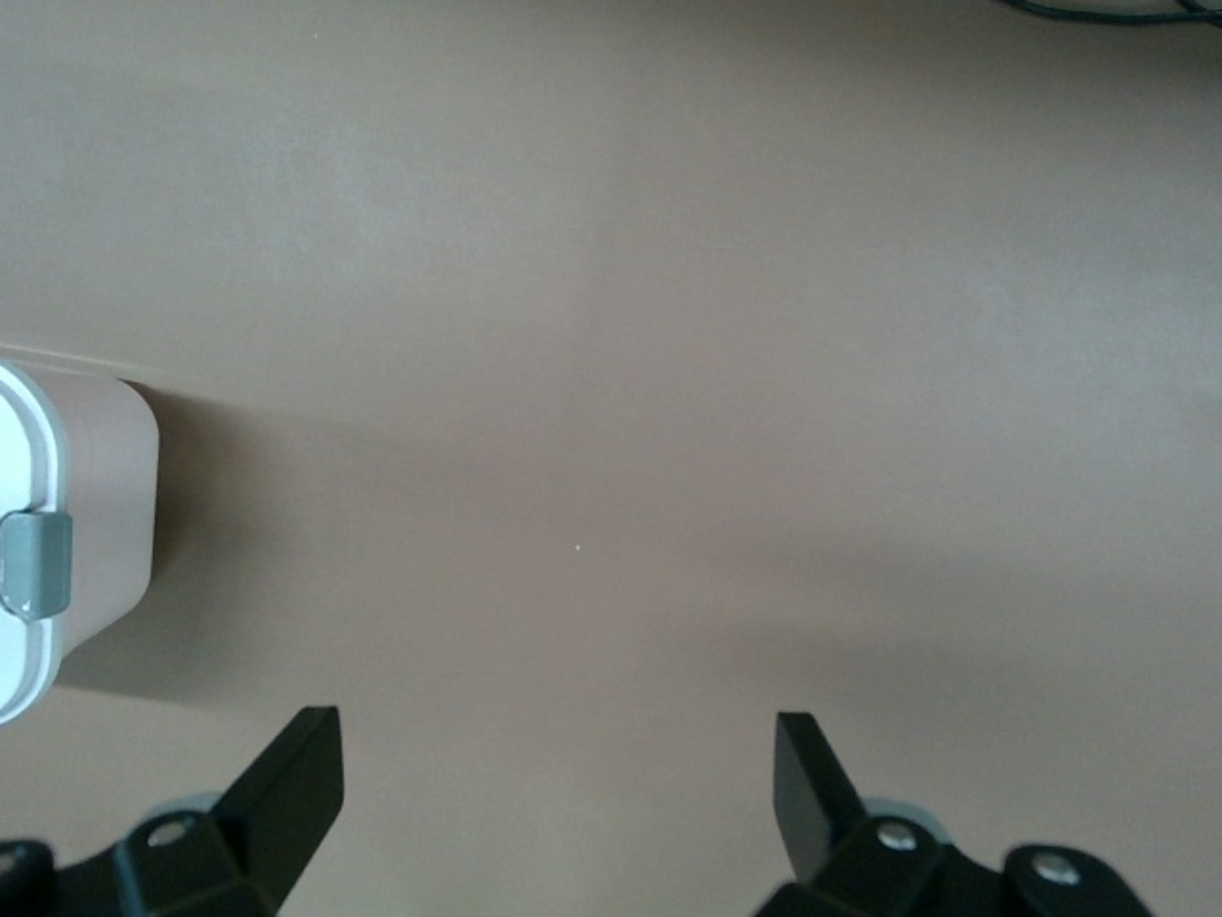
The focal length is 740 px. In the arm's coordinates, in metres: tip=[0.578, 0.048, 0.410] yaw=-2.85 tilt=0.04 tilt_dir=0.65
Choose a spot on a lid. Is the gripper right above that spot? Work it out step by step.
Lid: at (35, 526)
Where the gripper would land: (615, 471)
Gap right in the picture ≈ -0.327 m
Gap up in the picture ≈ -0.007 m
Picture right, in the arm's axes = (cos(yaw), sin(yaw)) = (cos(-2.85), sin(-2.85)) = (-0.958, -0.287)
Picture up, in the arm's axes = (-sin(yaw), cos(yaw)) = (0.287, -0.958)
Move = gap right × picture right + gap up × picture up = -0.327 × (-0.958, -0.287) + (-0.007) × (0.287, -0.958) = (0.311, 0.101) m
Goal = tip + move = (0.578, 0.048) + (0.311, 0.101) = (0.889, 0.149) m
Distance to move = √(0.311² + 0.101²) = 0.327 m
Lined up (within 0.02 m)? 0.327 ≥ 0.02, so no
